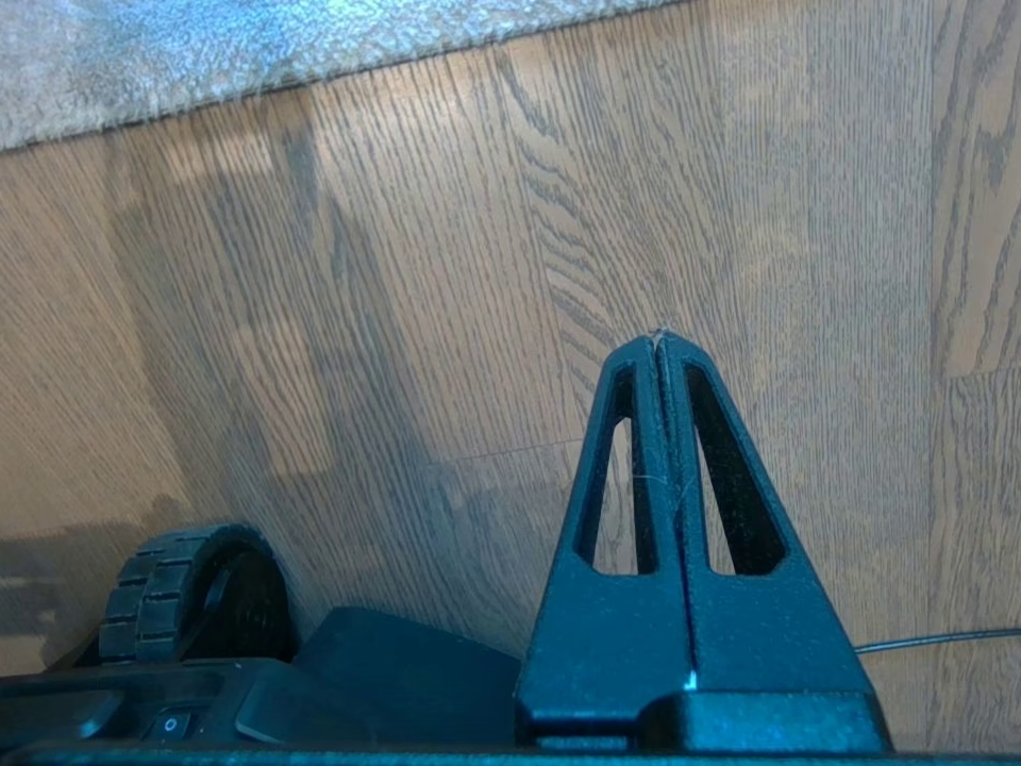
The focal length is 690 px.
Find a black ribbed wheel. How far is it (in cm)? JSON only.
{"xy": [199, 594], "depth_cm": 46.2}
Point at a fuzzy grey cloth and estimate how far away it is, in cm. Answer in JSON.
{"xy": [38, 67], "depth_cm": 39.7}
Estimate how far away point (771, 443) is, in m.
0.503
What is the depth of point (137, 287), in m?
0.467
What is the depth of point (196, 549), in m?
0.470
